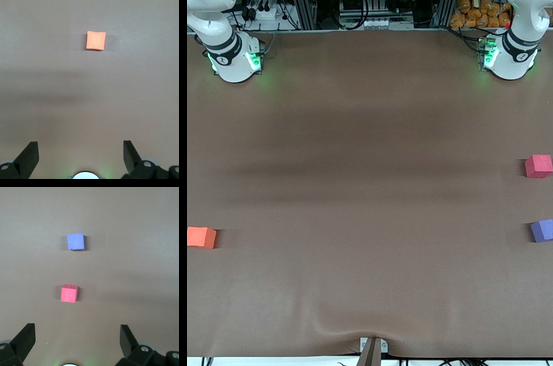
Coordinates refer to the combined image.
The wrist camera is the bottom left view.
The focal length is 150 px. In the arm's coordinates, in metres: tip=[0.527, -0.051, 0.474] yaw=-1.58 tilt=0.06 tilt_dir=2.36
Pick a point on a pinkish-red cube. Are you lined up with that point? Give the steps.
Pinkish-red cube: at (69, 293)
Where the gripper would land: (88, 278)
Offset right in the image ≈ -0.081 m
Offset up in the image ≈ -0.056 m
Image right, in the arm's axes = (cos(yaw), sin(yaw)) = (cos(-1.58), sin(-1.58)) = (-0.009, -1.000)
Image up, in the arm's axes = (-sin(yaw), cos(yaw)) = (1.000, -0.009)
Move = offset right × image right + offset up × image up = -0.081 × (-0.009, -1.000) + (-0.056) × (1.000, -0.009) = (-0.055, 0.082) m
Target = tip + move = (0.527, -0.051) + (-0.055, 0.082) = (0.472, 0.031) m
Length of the move = √((-0.055)² + 0.082²) = 0.099 m
Lined up (within 0.02 m)? 0.099 ≥ 0.02, so no
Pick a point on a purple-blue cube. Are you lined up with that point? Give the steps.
Purple-blue cube: at (76, 242)
Where the gripper would land: (88, 278)
Offset right in the image ≈ -0.044 m
Offset up in the image ≈ 0.150 m
Image right, in the arm's axes = (cos(yaw), sin(yaw)) = (cos(-1.58), sin(-1.58)) = (-0.009, -1.000)
Image up, in the arm's axes = (-sin(yaw), cos(yaw)) = (1.000, -0.009)
Move = offset right × image right + offset up × image up = -0.044 × (-0.009, -1.000) + 0.150 × (1.000, -0.009) = (0.150, 0.043) m
Target = tip + move = (0.527, -0.051) + (0.150, 0.043) = (0.677, -0.008) m
Length of the move = √(0.150² + 0.043²) = 0.156 m
Lined up (within 0.02 m)? 0.156 ≥ 0.02, so no
